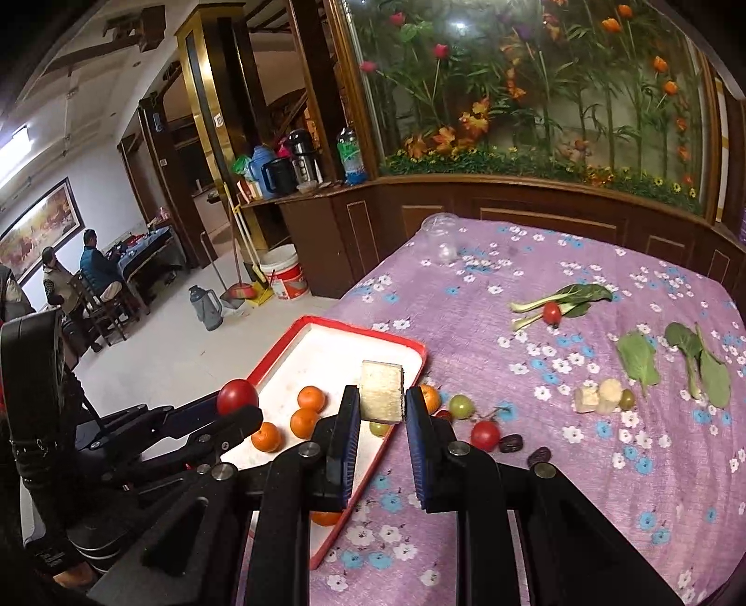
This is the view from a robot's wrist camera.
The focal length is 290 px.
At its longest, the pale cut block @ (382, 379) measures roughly 25mm.
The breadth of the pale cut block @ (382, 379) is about 18mm.
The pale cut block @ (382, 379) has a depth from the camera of 117mm.
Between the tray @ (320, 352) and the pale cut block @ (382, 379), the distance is 310mm.
